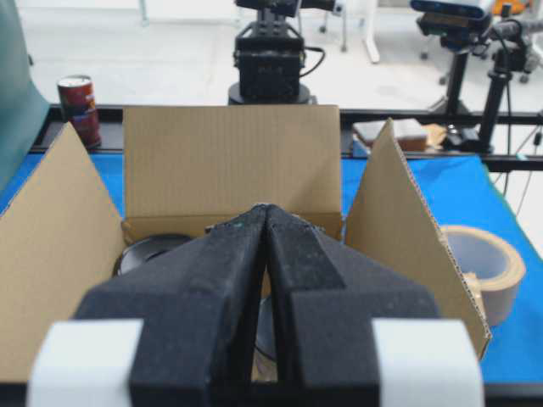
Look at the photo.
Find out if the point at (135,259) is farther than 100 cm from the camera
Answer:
no
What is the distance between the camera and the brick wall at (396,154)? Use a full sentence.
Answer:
I don't see any brick wall in this image.
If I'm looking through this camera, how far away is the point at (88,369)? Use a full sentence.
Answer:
Seen from the camera, the point at (88,369) lies at a depth of 6.3 cm.
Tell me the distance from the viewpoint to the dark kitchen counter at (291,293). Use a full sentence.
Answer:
I can't find the dark kitchen counter in this picture.
